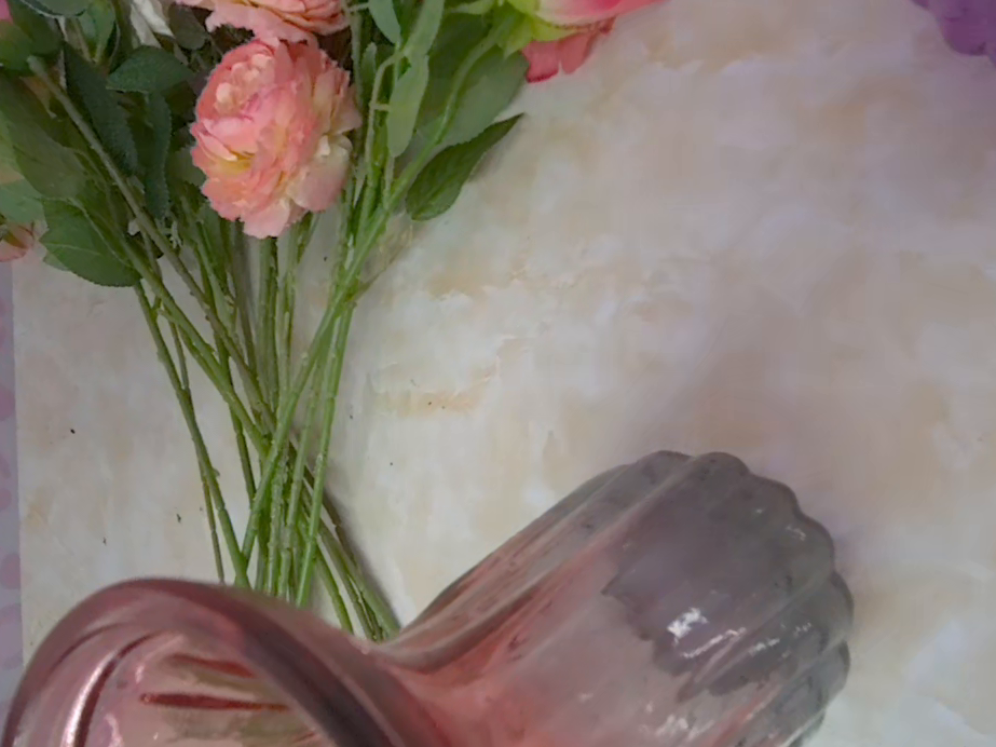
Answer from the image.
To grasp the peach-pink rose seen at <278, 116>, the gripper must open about 0.06 m.
